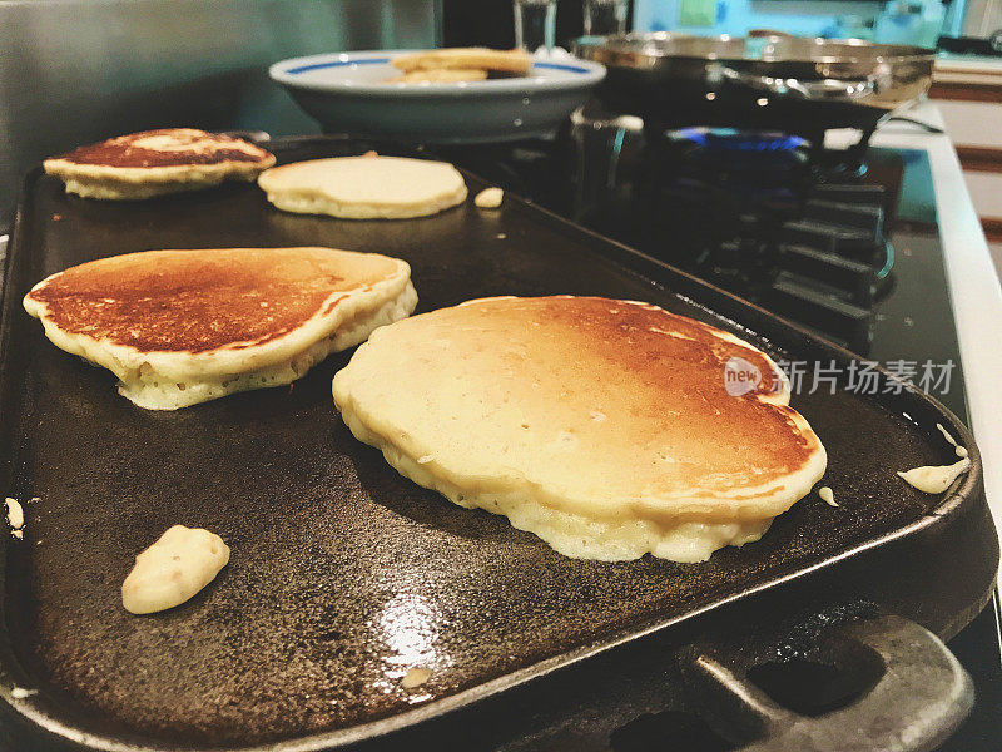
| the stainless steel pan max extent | 10.9 inches |
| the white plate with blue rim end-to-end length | 9.4 inches |
